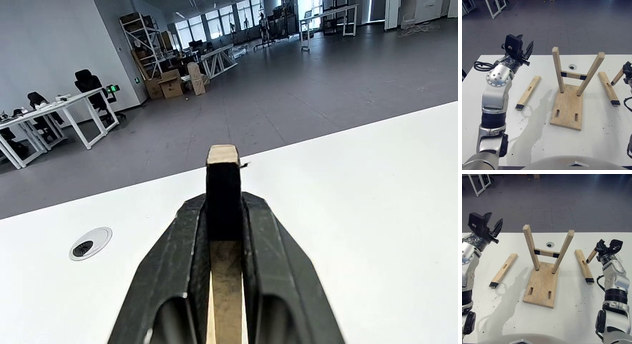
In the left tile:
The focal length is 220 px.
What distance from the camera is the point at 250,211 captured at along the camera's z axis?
79 millimetres

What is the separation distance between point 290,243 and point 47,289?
0.317 meters

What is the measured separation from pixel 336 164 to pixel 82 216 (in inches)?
16.07

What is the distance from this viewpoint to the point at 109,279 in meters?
0.244

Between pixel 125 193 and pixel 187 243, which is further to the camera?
pixel 125 193

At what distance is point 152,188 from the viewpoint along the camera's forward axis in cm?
38.0

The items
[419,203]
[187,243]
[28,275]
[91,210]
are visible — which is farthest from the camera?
[91,210]

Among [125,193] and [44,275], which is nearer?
[44,275]

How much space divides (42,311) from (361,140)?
469 mm

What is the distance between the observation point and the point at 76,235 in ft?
1.071

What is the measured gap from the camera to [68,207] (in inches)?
15.74

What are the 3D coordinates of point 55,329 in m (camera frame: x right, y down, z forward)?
(-0.166, 0.139, 0.208)

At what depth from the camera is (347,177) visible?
28.0cm

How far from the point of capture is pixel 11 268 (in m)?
0.303

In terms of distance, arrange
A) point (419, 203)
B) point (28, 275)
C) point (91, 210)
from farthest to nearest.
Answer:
point (91, 210), point (28, 275), point (419, 203)

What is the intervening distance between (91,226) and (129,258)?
12.1 cm

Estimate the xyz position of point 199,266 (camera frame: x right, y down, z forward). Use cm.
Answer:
(-0.8, 2.3, 6.4)

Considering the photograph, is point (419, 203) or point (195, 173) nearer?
point (419, 203)

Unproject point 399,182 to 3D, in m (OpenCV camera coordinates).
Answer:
(0.200, -0.004, 0.253)

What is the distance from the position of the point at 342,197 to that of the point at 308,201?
3.8 centimetres

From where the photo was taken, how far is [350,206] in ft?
0.795

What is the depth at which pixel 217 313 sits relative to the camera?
0.094m

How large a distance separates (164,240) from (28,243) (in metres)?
0.408
